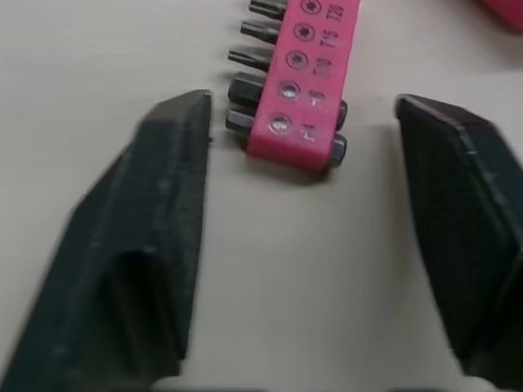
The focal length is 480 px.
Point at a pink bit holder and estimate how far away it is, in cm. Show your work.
Position in the image: (292, 111)
Edge pixels: (237, 61), (345, 71)
Apparent size = √((345 − 237)² + (71 − 61)²) = 108 px
Physical size ≈ 2.4 cm
Distance from the camera = focal length × physical size / apparent size = 480 × 2.4 / 108 = 10.7 cm
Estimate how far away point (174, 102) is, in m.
0.095
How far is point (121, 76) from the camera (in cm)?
10.4
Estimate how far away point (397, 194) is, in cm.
9.7
